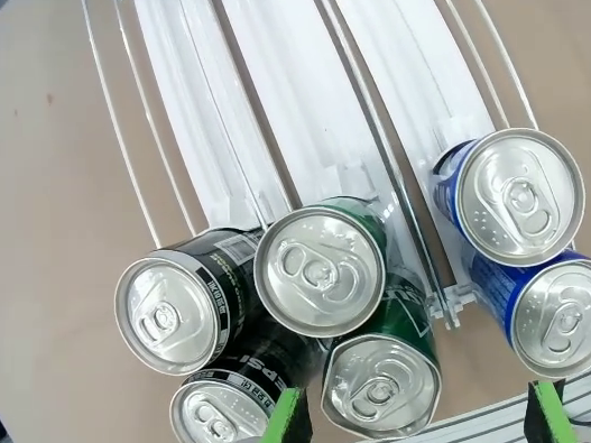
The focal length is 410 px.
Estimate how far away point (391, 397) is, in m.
0.161
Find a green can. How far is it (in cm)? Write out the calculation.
Position in the image: (381, 378)
Edges: (331, 352), (435, 352)
Span in the image = 435 - 331 = 104 px
Actual span ≈ 4.3 cm
Distance = focal length × actual span / span in the image = 410 × 4.3 / 104 = 17.0 cm
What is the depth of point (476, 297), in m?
0.276
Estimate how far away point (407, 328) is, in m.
0.168
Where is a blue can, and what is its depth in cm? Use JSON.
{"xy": [555, 310], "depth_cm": 14.7}
